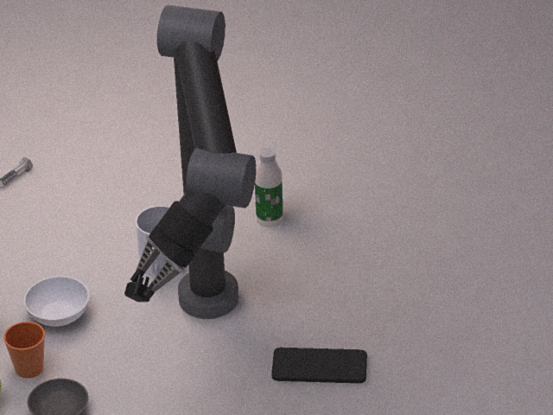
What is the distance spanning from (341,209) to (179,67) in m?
0.679

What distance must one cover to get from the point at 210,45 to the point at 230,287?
1.788ft

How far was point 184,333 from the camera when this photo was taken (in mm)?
3177

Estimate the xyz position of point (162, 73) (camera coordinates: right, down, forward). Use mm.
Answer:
(-239, -281, 3797)

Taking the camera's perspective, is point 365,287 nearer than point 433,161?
Yes

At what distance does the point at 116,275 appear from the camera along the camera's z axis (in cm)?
330.2

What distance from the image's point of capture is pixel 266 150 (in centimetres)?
332.3

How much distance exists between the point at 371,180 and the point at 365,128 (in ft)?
0.550

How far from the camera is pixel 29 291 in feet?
10.554

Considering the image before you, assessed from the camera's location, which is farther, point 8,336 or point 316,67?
point 316,67

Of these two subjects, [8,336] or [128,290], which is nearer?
[128,290]

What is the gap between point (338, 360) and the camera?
122.19 inches

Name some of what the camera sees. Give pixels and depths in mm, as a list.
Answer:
- bowl [56,300]: 3245 mm
- charger [137,290]: 2791 mm

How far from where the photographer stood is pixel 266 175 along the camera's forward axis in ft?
10.905

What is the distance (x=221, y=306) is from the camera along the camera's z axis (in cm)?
318.8

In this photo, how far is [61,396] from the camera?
305.8cm

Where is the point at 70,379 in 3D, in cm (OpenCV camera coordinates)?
(-35.1, 29.2, 309.6)

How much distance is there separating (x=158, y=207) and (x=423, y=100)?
68.7 centimetres
